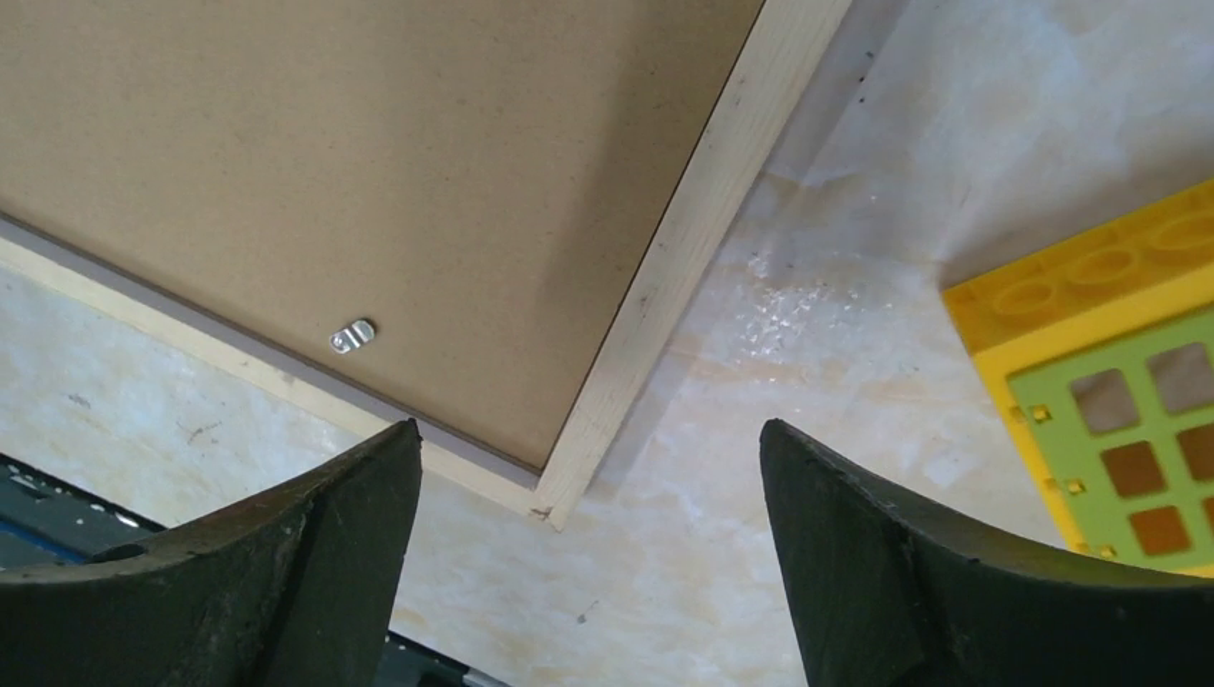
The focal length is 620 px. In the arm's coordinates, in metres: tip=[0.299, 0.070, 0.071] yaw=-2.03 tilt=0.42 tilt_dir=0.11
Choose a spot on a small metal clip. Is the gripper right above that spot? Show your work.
Small metal clip: at (355, 335)
Spot straight below the gripper: (623, 355)
Offset right in the picture ≈ -0.095 m
Offset up in the picture ≈ -0.010 m (as if seen from straight overhead; perspective puts the point's pixel above the landing spot)
Picture right, in the arm's axes = (cos(yaw), sin(yaw)) = (cos(-2.03), sin(-2.03)) = (-0.443, -0.896)
Picture up, in the arm's axes = (-sin(yaw), cos(yaw)) = (0.896, -0.443)
Move = offset right * picture right + offset up * picture up = -0.095 * (-0.443, -0.896) + (-0.010) * (0.896, -0.443) = (0.033, 0.090) m
Goal = tip + move = (0.299, 0.070) + (0.033, 0.090) = (0.332, 0.160) m
Length of the move = sqrt(0.033^2 + 0.090^2) = 0.096 m
Lined up (within 0.02 m)? 0.096 >= 0.02, so no
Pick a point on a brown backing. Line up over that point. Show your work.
Brown backing: at (398, 163)
Spot straight below the gripper: (623, 355)
Offset right in the picture ≈ -0.068 m
Offset up in the picture ≈ 0.049 m
Picture right, in the arm's axes = (cos(yaw), sin(yaw)) = (cos(-2.03), sin(-2.03)) = (-0.443, -0.896)
Picture up, in the arm's axes = (-sin(yaw), cos(yaw)) = (0.896, -0.443)
Move = offset right * picture right + offset up * picture up = -0.068 * (-0.443, -0.896) + 0.049 * (0.896, -0.443) = (0.074, 0.039) m
Goal = tip + move = (0.299, 0.070) + (0.074, 0.039) = (0.373, 0.109) m
Length of the move = sqrt(0.074^2 + 0.039^2) = 0.084 m
Lined up to begin with (within 0.02 m)? 0.084 >= 0.02, so no
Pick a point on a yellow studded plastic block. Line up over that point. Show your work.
Yellow studded plastic block: at (1085, 294)
Spot straight below the gripper: (623, 355)
Offset right in the picture ≈ 0.104 m
Offset up in the picture ≈ 0.037 m
Picture right, in the arm's axes = (cos(yaw), sin(yaw)) = (cos(-2.03), sin(-2.03)) = (-0.443, -0.896)
Picture up, in the arm's axes = (-sin(yaw), cos(yaw)) = (0.896, -0.443)
Move = offset right * picture right + offset up * picture up = 0.104 * (-0.443, -0.896) + 0.037 * (0.896, -0.443) = (-0.013, -0.110) m
Goal = tip + move = (0.299, 0.070) + (-0.013, -0.110) = (0.286, -0.040) m
Length of the move = sqrt((-0.013)^2 + (-0.110)^2) = 0.111 m
Lined up to begin with (within 0.02 m)? 0.111 >= 0.02, so no
